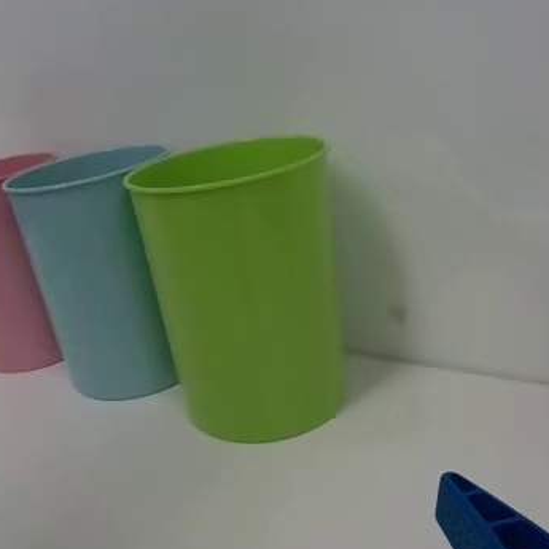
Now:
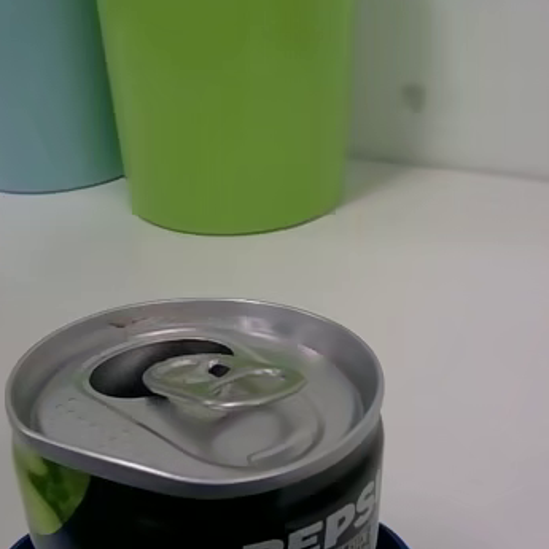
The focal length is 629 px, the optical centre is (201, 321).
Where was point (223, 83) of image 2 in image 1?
[243, 349]
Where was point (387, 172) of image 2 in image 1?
[383, 370]
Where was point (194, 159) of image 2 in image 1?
[228, 394]
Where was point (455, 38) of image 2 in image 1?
[420, 277]
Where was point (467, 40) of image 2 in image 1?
[428, 279]
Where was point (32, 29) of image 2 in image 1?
[112, 295]
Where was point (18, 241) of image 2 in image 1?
[108, 449]
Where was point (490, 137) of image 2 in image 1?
[458, 344]
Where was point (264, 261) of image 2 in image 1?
[282, 468]
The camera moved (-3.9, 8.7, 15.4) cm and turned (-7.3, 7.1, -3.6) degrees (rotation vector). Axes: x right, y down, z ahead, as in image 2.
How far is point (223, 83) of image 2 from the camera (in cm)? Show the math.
Match in image 1: (243, 349)
Lens distortion: small
Corrected for the turn = (243, 349) rotated by (7.3, -7.1, 3.6) degrees = (166, 269)
Shift in y = 269 − 83 = 186 px
Pixels from centre = 269 − 321 = -52 px
Depth = (focal length × move down − pixels from centre × move ahead) ÷ shift = (629 × 8.7 − (-52) × 15.4) ÷ 186 = (5472.3 − (-800.8)) ÷ 186 = 6273.1 ÷ 186 = 33.7 cm
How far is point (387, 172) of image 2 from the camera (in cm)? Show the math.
Match in image 1: (383, 370)
Lens distortion: small
Corrected for the turn = (383, 370) rotated by (7.3, -7.1, 3.6) degrees = (300, 298)
Shift in y = 298 − 172 = 126 px
Pixels from centre = 298 − 321 = -23 px
Depth = (focal length × move down − pixels from centre × move ahead) ÷ shift = (629 × 8.7 − (-23) × 15.4) ÷ 126 = (5472.3 − (-354.2)) ÷ 126 = 5826.5 ÷ 126 = 46.2 cm
